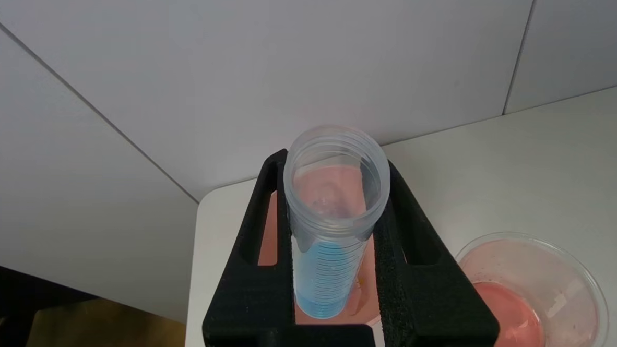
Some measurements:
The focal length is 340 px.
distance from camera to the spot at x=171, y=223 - 20.1 inches.
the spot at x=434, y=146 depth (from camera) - 15.5 inches.
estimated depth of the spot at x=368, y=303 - 12.1 inches.
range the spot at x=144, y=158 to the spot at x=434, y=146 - 13.2 inches.
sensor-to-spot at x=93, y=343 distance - 48.8 inches.
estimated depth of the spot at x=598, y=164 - 13.1 inches.
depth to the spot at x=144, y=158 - 14.9 inches.
